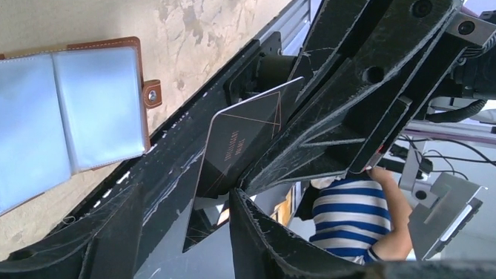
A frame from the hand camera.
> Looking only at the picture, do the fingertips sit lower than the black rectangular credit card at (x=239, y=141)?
Yes.
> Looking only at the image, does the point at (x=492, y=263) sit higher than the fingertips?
No.
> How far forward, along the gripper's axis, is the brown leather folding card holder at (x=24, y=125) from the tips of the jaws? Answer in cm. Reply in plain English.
6.7 cm forward.
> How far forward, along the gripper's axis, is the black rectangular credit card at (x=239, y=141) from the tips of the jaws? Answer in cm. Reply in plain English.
1.0 cm forward.
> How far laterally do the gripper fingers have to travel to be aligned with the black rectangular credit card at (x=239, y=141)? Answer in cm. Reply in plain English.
I'd say 2.3 cm right.
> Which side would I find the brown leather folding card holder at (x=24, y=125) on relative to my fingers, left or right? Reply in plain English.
The brown leather folding card holder at (x=24, y=125)? left.
